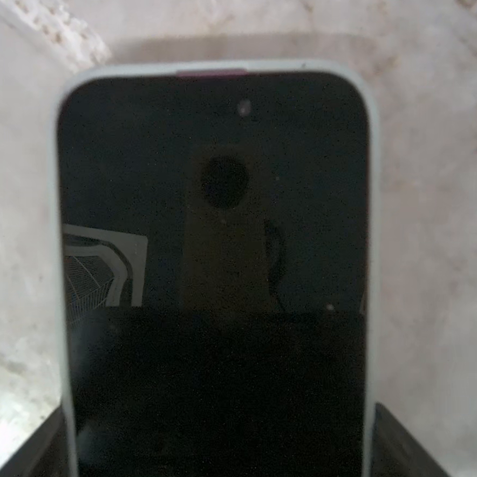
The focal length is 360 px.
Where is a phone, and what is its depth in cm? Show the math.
Position in the image: (175, 292)
Edges: (61, 301), (374, 301)
Apparent size = 374 − 61 = 313 px
True size ≈ 7.6 cm
Distance from the camera = focal length × true size ÷ apparent size = 360 × 7.6 ÷ 313 = 8.7 cm
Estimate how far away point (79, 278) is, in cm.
8.7
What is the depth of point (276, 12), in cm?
8.9
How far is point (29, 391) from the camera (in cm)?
9.7
